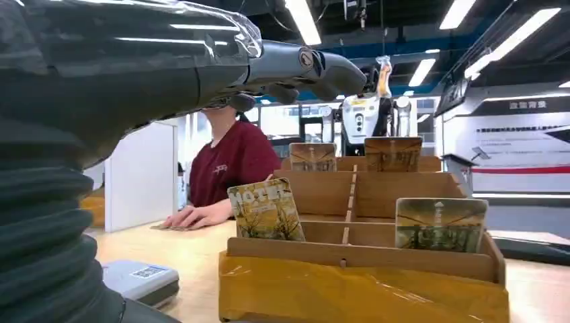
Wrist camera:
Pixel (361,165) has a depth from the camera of 13 inches.
